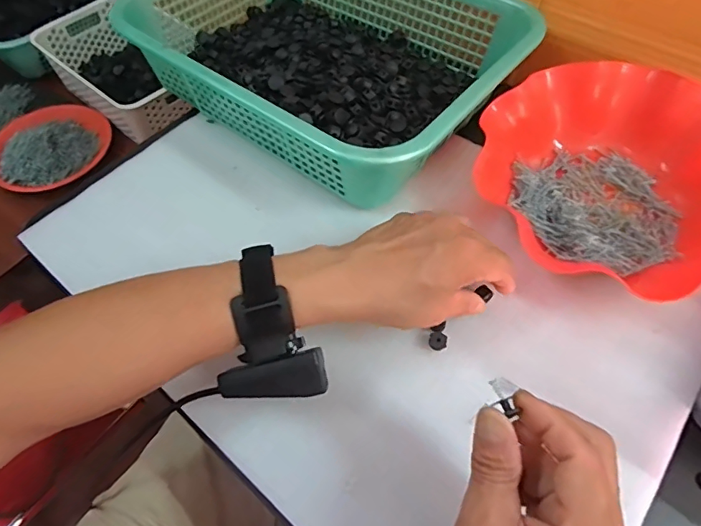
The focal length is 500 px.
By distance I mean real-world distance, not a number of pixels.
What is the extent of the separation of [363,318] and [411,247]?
0.187 feet

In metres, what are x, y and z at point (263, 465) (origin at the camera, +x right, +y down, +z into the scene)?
(-0.064, 0.143, 0.369)

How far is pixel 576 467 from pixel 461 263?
0.431ft

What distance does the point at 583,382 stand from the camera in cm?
39.5

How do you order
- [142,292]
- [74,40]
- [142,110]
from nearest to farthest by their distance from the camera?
[142,292] → [142,110] → [74,40]

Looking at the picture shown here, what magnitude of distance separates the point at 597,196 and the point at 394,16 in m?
0.331

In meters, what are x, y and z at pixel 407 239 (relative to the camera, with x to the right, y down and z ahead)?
(0.038, -0.017, 0.340)

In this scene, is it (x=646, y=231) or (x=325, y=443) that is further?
(x=646, y=231)

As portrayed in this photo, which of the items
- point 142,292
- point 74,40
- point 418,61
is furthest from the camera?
point 74,40

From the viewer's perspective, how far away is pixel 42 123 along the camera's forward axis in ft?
2.683

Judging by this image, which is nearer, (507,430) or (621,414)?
(507,430)

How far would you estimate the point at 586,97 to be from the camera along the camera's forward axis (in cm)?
48.4

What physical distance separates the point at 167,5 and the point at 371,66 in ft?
0.822

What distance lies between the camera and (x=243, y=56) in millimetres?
558

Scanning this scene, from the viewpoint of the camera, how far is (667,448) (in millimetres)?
363

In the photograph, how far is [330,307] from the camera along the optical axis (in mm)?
324

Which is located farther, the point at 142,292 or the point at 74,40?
the point at 74,40

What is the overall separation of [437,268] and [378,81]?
0.924ft

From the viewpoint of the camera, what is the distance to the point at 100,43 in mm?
898

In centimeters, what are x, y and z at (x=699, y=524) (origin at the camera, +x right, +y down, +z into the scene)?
(22.1, 16.5, 35.3)

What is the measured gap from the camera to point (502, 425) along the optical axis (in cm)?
26.7

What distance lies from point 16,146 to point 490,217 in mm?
723

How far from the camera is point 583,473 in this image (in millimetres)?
248
